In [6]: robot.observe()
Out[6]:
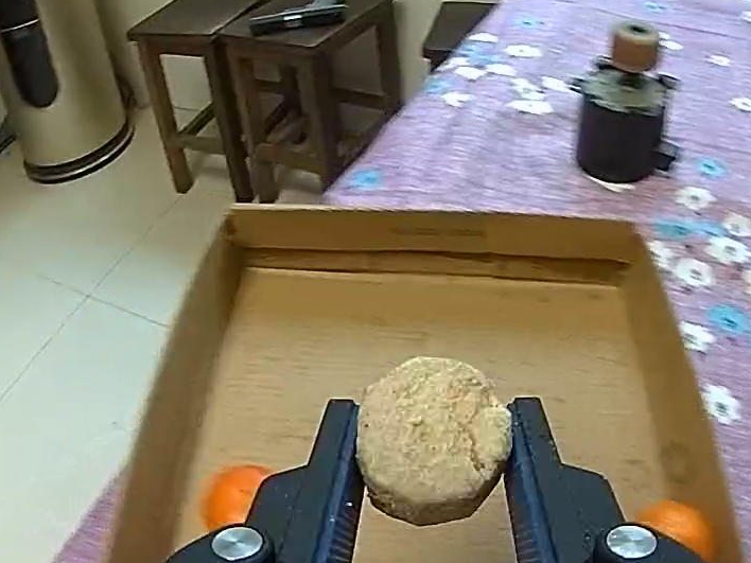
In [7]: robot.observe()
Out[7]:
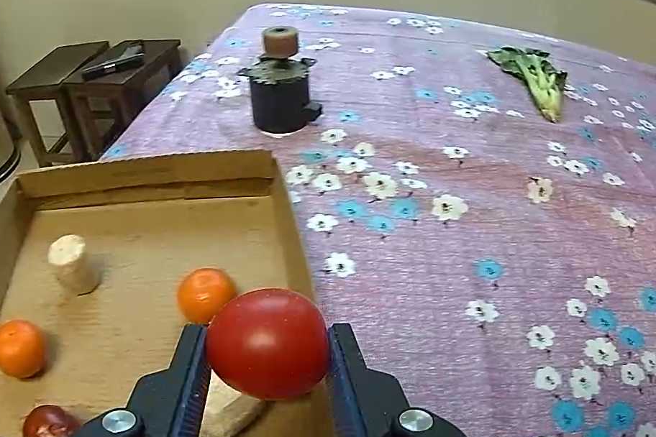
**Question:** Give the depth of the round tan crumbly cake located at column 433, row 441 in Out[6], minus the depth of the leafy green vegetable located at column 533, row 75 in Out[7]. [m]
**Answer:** -0.365 m.

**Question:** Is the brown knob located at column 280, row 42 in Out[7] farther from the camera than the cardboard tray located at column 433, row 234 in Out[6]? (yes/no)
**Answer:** Yes.

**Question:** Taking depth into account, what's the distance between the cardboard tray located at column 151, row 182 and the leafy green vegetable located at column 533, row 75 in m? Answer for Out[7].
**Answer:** 0.474 m.

